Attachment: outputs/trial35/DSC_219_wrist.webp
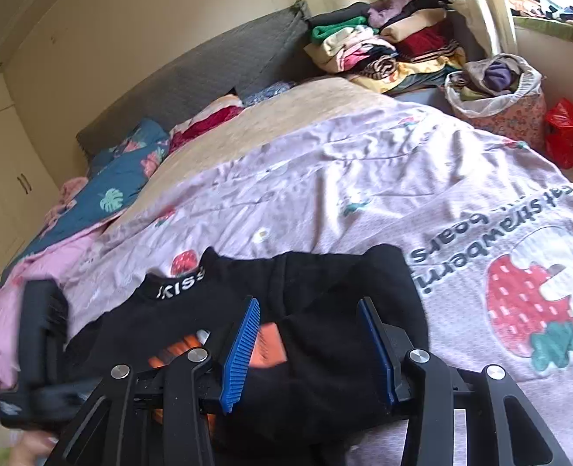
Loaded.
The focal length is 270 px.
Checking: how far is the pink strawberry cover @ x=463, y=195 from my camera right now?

26.1 cm

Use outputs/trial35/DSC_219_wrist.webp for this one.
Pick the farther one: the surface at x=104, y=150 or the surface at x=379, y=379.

the surface at x=104, y=150

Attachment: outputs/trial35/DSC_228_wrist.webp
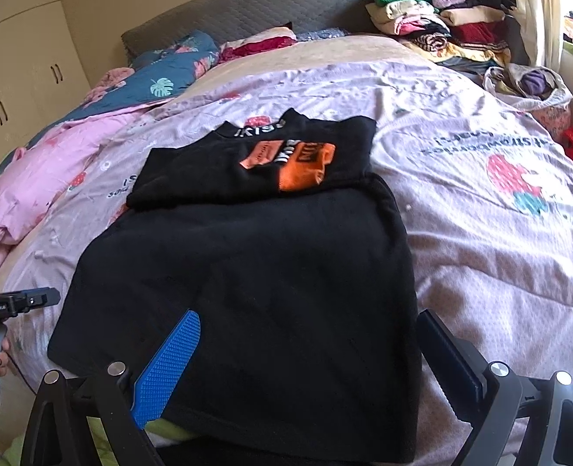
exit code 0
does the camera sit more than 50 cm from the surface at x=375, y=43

yes

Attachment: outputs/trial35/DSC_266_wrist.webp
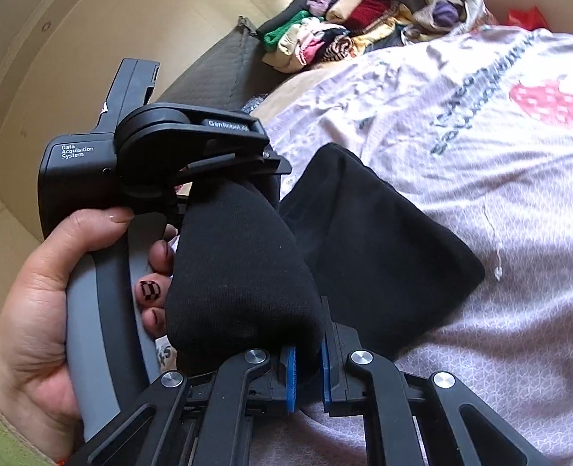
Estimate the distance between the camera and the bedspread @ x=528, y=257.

8.5 cm

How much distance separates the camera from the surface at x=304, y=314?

8.5 cm

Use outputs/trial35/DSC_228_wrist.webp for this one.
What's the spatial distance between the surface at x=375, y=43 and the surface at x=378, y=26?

57.7 cm

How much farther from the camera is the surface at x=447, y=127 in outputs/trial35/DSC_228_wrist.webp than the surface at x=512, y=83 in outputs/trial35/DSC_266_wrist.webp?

19.1 cm

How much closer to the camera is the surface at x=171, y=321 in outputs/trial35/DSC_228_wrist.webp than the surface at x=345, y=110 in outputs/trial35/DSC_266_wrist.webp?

18.4 cm

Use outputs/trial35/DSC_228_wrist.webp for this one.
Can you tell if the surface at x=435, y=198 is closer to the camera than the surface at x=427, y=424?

no

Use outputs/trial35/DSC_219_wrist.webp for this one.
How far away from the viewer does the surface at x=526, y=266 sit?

16.7 cm

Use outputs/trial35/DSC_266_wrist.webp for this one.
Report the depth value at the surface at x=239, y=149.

14.0 cm

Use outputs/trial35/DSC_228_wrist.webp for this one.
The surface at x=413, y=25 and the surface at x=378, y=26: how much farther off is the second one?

27.4 cm

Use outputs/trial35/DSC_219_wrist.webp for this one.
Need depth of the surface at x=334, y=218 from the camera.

33.7 cm

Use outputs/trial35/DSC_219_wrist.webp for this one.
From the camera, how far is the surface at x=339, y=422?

13.6 cm

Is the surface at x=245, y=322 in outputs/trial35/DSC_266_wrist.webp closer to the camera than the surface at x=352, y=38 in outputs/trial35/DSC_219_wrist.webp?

yes

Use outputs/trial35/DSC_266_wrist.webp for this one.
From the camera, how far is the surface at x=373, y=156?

25.3 cm

